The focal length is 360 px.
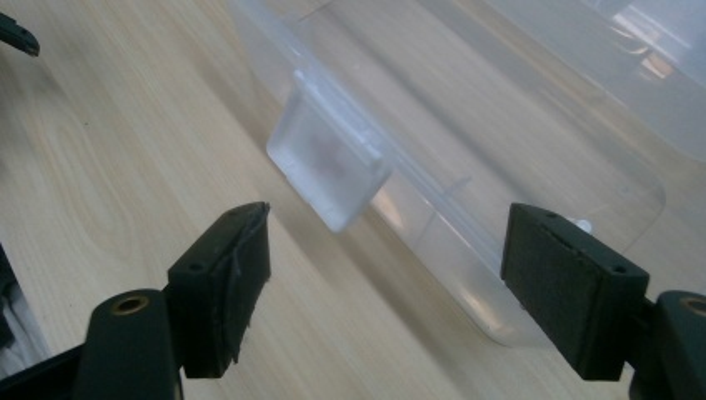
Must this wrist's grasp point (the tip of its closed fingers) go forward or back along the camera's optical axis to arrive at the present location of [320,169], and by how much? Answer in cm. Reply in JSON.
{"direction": "forward", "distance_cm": 8.3}

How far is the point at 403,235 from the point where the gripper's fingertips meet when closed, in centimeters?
13.5

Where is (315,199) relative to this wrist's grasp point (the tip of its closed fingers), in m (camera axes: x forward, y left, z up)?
(0.085, 0.029, 0.007)

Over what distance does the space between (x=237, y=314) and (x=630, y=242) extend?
0.27 meters

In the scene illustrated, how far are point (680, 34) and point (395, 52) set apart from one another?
241mm

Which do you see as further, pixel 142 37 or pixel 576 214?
pixel 142 37

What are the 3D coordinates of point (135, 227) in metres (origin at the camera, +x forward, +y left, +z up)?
(0.249, 0.150, -0.019)

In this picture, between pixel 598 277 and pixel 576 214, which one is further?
pixel 576 214

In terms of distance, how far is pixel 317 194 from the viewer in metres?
0.20

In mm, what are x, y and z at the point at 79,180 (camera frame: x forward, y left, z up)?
(262, 199, 14)

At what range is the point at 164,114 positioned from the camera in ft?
0.93

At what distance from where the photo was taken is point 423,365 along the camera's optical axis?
218mm

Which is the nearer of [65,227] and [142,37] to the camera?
[65,227]

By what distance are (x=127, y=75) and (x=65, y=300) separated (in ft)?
0.59

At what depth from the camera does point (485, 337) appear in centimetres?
22.4

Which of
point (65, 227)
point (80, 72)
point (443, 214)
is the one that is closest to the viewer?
point (443, 214)

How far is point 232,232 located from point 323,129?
11.0 centimetres

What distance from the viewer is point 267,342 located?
22.3 cm

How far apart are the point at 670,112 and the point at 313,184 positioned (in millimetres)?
288

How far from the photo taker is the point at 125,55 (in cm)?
30.2

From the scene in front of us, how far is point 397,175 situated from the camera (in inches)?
6.59

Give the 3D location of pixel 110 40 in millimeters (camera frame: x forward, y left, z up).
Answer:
(308, 207, 136)

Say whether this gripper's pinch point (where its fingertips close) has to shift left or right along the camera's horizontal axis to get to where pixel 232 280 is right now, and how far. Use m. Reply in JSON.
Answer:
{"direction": "left", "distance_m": 0.034}

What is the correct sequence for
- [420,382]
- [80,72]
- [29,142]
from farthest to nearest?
[80,72], [29,142], [420,382]

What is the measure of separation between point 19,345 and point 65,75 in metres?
0.21

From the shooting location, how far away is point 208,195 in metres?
0.26

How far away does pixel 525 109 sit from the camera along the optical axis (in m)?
0.28
